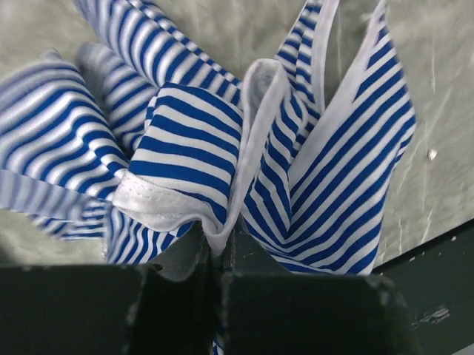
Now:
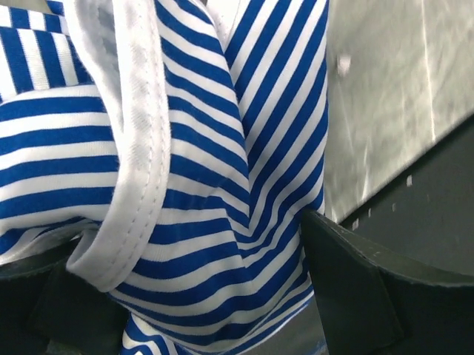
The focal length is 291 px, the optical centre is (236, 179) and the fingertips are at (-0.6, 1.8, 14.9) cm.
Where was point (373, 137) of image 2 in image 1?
[438, 204]
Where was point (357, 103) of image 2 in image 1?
[433, 180]
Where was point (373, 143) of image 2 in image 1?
[437, 208]
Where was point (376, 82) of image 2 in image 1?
[448, 170]
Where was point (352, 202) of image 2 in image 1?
[414, 243]
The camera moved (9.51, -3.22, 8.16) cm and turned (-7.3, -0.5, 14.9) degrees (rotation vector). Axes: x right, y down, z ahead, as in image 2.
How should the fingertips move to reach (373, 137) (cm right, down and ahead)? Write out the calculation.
Same point in image 1: (438, 204)
Lens distortion: small
Corrected for the turn = (438, 204) rotated by (7.3, 0.5, -14.9) degrees = (438, 113)
Shift in x = 438 − 373 = 65 px
Pixels from centre = 438 − 236 = 202 px
Depth = (focal length × move right − pixels from centre × move ahead) / shift = (291 × 9.51 − 202 × 8.16) / 65 = (2767.41 − 1648.32) / 65 = 1119.09 / 65 = 17.2 cm
Right of the camera = (x − centre x) × depth / focal length = (373 − 236) × 17.2 / 291 = 8.1 cm
Down from the camera = (y − centre y) × depth / focal length = (137 − 179) × 17.2 / 291 = -2.5 cm
From the fingertips = (right, down, depth) − fingertips = (8.1, -2.5, 17.2) − (-0.6, 1.8, 14.9) = (8.7, -4.3, 2.3) cm
Is that point where the fingertips would close? no
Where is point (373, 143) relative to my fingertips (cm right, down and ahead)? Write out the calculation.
Same point in image 1: (437, 208)
Lens distortion: small
Corrected for the turn = (437, 208) rotated by (7.3, 0.5, -14.9) degrees = (438, 118)
Shift in x = 438 − 373 = 65 px
Pixels from centre = 438 − 236 = 202 px
Depth = (focal length × move right − pixels from centre × move ahead) / shift = (291 × 9.51 − 202 × 8.16) / 65 = (2767.41 − 1648.32) / 65 = 1119.09 / 65 = 17.2 cm
Right of the camera = (x − centre x) × depth / focal length = (373 − 236) × 17.2 / 291 = 8.1 cm
Down from the camera = (y − centre y) × depth / focal length = (143 − 179) × 17.2 / 291 = -2.1 cm
From the fingertips = (right, down, depth) − fingertips = (8.1, -2.1, 17.2) − (-0.6, 1.8, 14.9) = (8.7, -3.9, 2.3) cm
Is that point where the fingertips would close? no
